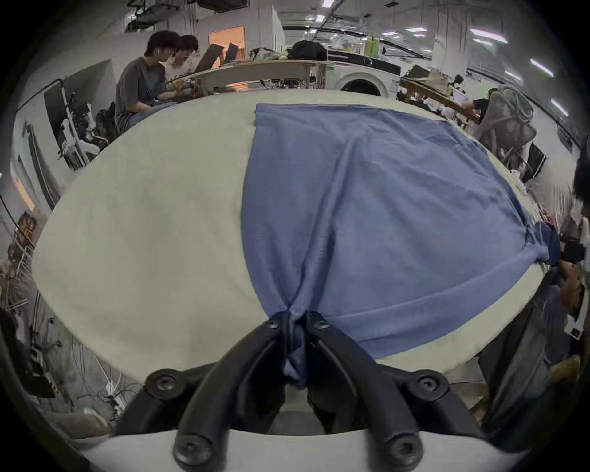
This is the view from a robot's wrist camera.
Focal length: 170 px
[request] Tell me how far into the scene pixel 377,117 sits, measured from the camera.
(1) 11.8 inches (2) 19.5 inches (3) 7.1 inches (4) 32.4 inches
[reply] (1) 11.8 inches
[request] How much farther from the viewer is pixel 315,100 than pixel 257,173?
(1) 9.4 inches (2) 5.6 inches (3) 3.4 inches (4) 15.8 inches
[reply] (1) 9.4 inches
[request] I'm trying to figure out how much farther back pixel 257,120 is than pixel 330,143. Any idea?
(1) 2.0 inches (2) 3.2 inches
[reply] (1) 2.0 inches
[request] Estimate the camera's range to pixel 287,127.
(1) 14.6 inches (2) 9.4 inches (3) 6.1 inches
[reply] (2) 9.4 inches
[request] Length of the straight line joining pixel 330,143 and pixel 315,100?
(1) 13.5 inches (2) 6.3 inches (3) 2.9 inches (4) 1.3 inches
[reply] (1) 13.5 inches
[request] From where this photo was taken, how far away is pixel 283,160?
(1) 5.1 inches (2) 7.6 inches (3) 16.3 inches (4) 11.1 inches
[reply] (2) 7.6 inches
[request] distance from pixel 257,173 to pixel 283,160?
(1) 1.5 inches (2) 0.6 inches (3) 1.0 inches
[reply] (1) 1.5 inches
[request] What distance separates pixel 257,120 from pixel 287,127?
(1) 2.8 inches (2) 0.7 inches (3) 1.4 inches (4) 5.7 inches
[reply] (1) 2.8 inches
